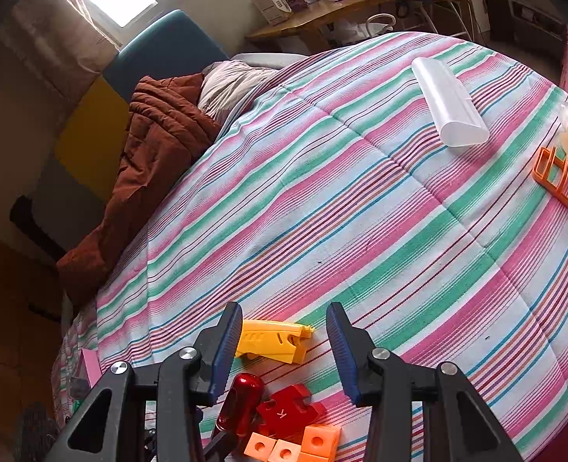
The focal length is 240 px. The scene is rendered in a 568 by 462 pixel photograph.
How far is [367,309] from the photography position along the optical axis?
151 mm

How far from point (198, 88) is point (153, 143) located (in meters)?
0.23

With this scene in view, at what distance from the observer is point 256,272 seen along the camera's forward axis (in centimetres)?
21.4

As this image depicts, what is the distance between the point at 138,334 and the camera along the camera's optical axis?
257mm

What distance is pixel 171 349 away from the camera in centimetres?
21.7

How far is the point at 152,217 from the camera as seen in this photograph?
0.37 metres

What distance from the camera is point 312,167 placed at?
0.24 meters

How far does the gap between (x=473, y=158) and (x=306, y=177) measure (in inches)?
6.59

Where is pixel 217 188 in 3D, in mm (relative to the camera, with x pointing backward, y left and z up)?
(-307, 88, 57)

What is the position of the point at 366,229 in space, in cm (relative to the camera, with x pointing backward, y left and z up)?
(-18.0, -6.5, 0.2)

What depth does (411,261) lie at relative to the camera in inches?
5.92

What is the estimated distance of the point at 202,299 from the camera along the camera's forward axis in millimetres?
230

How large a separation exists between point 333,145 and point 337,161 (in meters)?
0.03

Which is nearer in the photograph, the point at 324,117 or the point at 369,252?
the point at 369,252

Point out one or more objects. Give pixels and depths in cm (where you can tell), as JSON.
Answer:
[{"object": "cylinder", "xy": [242, 404], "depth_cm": 13.8}, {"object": "clear plastic case", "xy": [448, 103]}]

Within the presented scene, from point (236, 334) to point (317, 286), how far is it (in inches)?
3.51

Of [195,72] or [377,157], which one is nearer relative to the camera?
[377,157]

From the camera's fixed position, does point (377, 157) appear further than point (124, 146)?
No
